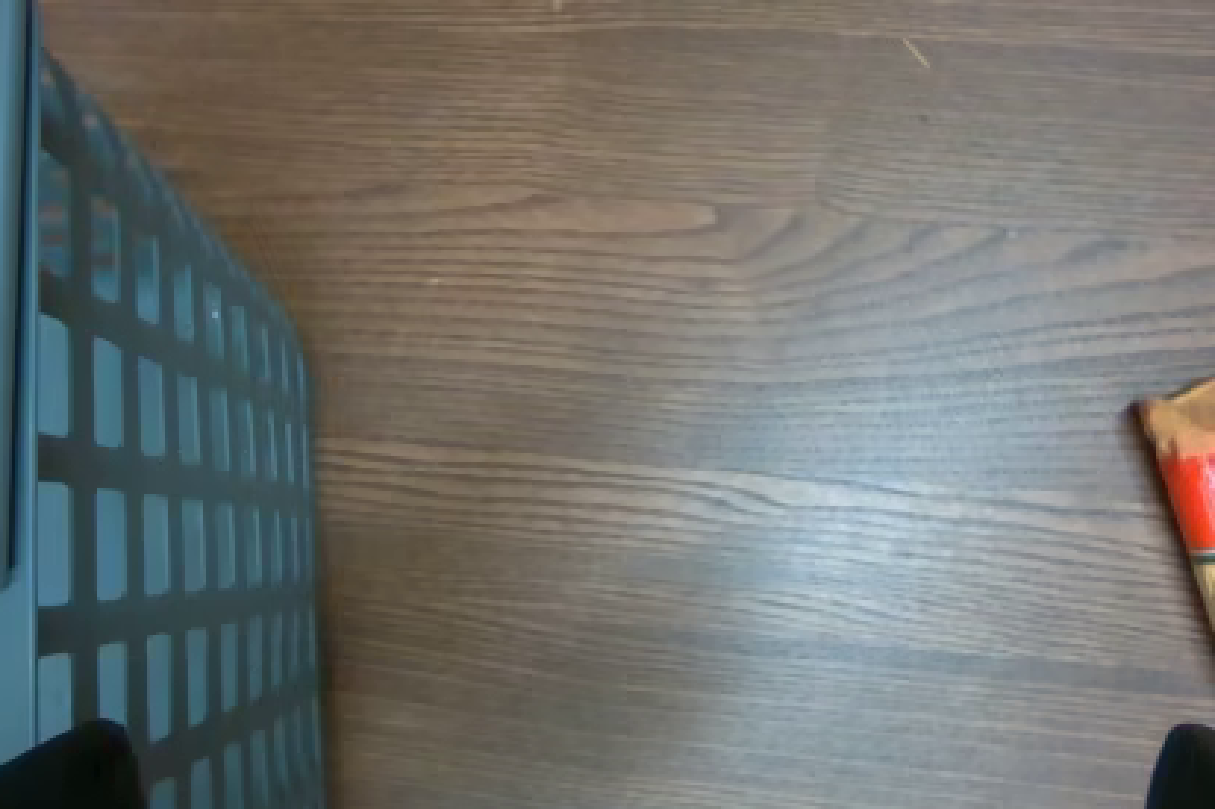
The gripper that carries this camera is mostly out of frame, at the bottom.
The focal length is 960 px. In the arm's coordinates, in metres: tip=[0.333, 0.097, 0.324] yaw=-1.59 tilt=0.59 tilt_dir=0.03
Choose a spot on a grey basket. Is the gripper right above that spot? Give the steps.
Grey basket: at (1, 425)
Spot straight below the gripper: (653, 618)
Gap right in the image ≈ -0.111 m
Gap up in the image ≈ 0.045 m
Image right, in the arm's axes = (cos(yaw), sin(yaw)) = (cos(-1.59), sin(-1.59)) = (-0.019, -1.000)
Image up, in the arm's axes = (-sin(yaw), cos(yaw)) = (1.000, -0.019)
Move = gap right × image right + gap up × image up = -0.111 × (-0.019, -1.000) + 0.045 × (1.000, -0.019) = (0.047, 0.110) m
Goal = tip + move = (0.333, 0.097) + (0.047, 0.110) = (0.380, 0.207) m
Distance to move = √(0.047² + 0.110²) = 0.120 m
Lined up (within 0.02 m)? 0.120 ≥ 0.02, so no
